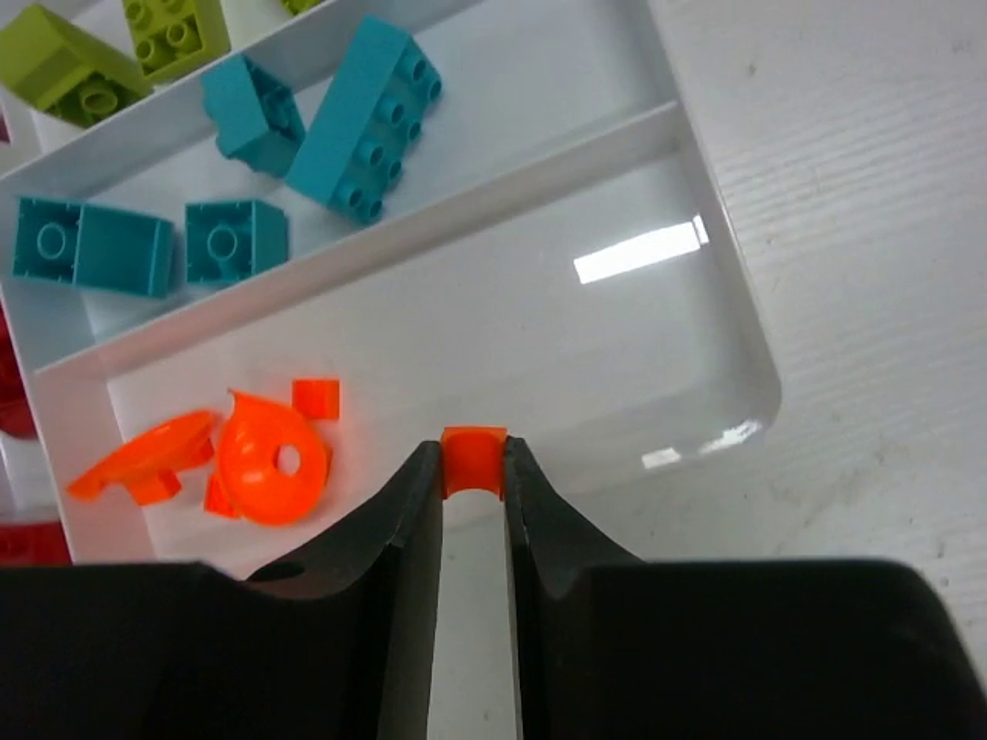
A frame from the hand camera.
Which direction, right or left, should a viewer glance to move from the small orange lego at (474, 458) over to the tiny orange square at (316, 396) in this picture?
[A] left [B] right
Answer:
A
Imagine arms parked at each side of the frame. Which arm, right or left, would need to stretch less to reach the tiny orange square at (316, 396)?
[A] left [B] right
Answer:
A
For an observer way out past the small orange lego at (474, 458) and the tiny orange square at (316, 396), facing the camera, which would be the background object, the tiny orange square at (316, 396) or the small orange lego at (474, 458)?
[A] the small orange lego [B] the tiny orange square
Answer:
A
